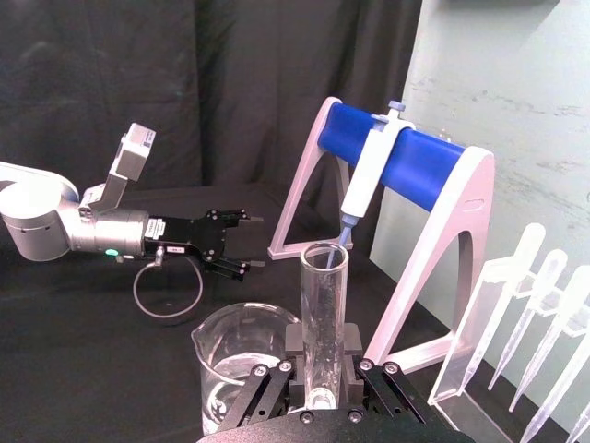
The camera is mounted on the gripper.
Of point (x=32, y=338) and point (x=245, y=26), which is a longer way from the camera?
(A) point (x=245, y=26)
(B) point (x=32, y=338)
(A)
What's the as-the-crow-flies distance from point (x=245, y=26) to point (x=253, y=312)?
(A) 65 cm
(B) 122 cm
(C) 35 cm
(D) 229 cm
(A)
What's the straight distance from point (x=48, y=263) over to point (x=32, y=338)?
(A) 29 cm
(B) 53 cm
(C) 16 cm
(C)
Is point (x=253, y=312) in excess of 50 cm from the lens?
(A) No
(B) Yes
(A)
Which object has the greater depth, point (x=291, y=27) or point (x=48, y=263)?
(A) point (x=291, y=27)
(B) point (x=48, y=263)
(A)
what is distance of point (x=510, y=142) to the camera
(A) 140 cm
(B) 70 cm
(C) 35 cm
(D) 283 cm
(B)
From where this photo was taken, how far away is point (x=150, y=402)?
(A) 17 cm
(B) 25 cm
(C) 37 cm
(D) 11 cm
(C)
